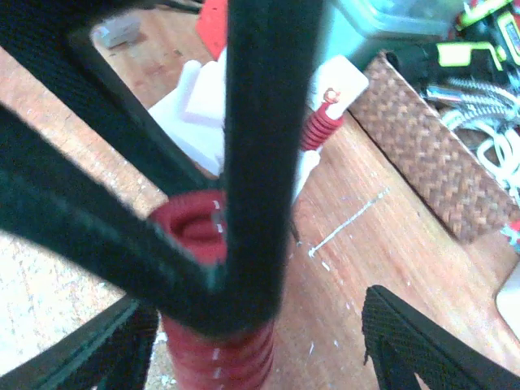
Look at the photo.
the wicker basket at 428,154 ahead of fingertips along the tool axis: 30.3 cm.
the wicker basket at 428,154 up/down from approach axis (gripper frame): Down 6.0 cm.
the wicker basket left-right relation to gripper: Right.
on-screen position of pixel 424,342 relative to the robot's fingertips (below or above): Below.
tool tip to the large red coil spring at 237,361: 2.5 cm.
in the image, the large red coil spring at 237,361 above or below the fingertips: Below.
